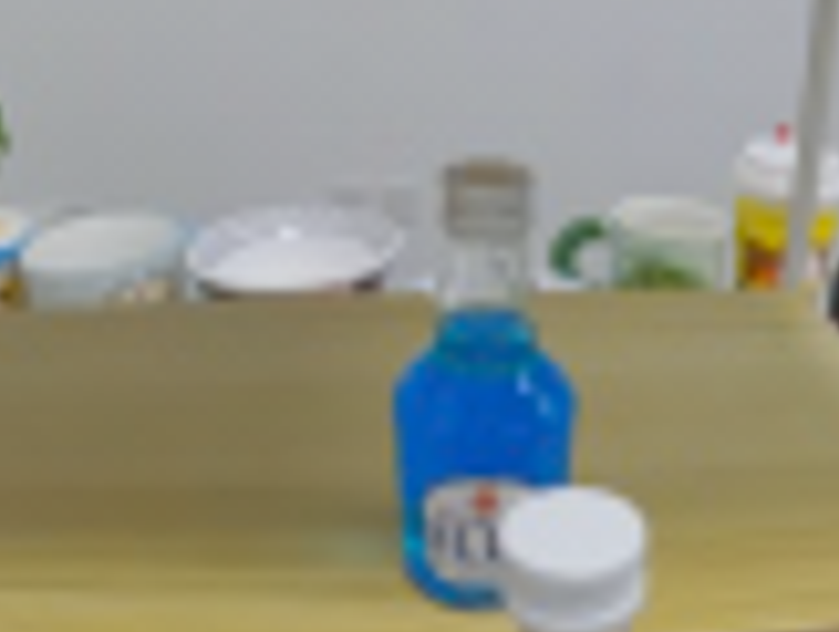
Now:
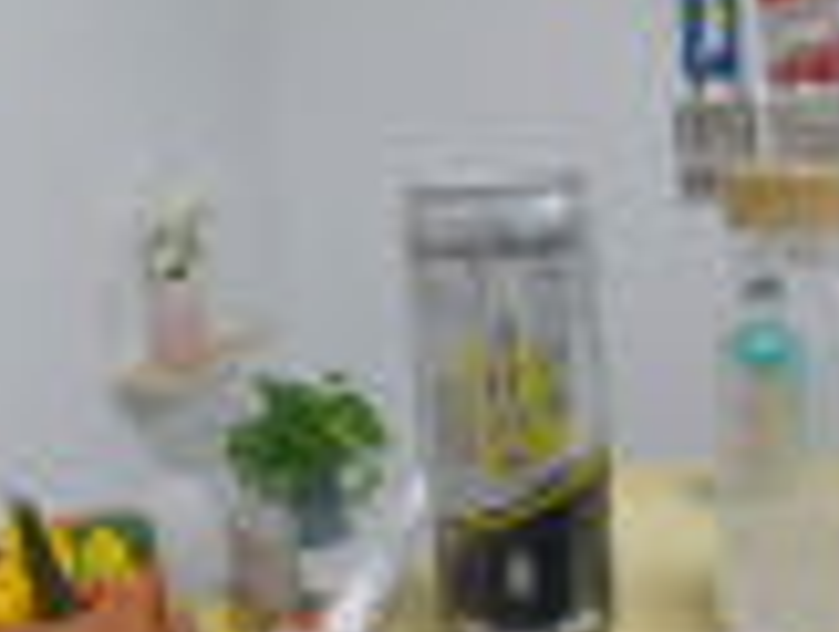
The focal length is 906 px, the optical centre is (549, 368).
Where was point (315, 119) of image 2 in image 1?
out of view
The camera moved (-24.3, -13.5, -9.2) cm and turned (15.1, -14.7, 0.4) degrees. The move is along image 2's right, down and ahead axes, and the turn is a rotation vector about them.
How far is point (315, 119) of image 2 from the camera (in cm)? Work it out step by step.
In image 1: out of view, so can't triangulate
Depth ≈ 205.1 cm
